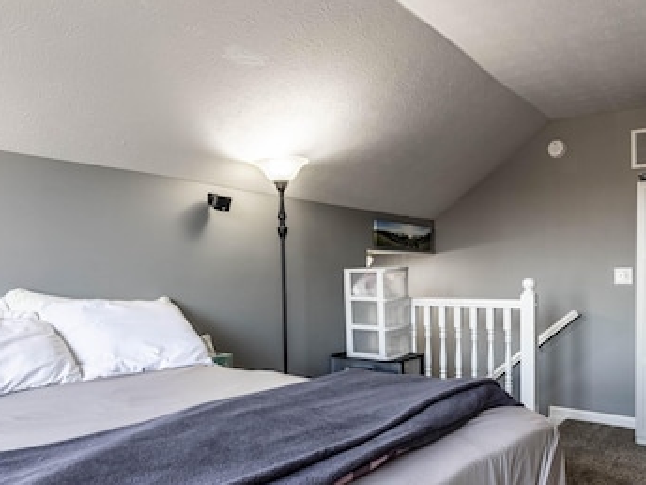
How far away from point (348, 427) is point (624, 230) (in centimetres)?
341

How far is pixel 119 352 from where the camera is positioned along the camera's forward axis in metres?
2.32

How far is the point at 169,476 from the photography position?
102cm

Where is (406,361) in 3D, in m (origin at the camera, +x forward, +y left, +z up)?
(3.55, -0.54, -0.77)

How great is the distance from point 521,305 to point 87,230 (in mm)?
2328

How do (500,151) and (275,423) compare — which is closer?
(275,423)

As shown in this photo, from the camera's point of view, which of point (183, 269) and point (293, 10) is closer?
point (293, 10)

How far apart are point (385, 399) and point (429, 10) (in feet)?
6.06

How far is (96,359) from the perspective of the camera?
2262 millimetres

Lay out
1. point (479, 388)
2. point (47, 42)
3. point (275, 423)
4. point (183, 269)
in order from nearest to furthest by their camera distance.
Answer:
point (275, 423) < point (479, 388) < point (47, 42) < point (183, 269)

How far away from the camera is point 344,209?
4.07 metres

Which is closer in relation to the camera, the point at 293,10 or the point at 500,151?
the point at 293,10

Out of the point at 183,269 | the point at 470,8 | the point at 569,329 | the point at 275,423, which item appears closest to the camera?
the point at 275,423

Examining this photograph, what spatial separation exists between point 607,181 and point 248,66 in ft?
9.29

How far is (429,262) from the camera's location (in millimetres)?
4898

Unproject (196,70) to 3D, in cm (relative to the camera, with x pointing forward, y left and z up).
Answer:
(251, 52, 71)

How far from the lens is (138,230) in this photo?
2941 millimetres

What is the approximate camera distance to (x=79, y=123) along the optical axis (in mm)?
2563

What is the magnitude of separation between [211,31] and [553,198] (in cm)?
299

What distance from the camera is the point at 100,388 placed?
205 cm

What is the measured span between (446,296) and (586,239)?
4.03 ft

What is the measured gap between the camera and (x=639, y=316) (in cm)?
348

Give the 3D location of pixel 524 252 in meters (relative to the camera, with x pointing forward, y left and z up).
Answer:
(4.41, -1.61, -0.09)
